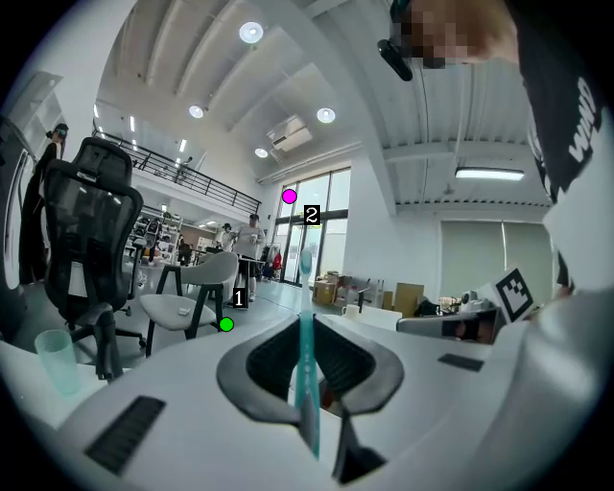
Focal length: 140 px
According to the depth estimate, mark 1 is 1.4 m from the camera.
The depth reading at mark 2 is 6.2 m.
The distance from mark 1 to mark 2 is 5.8 m.
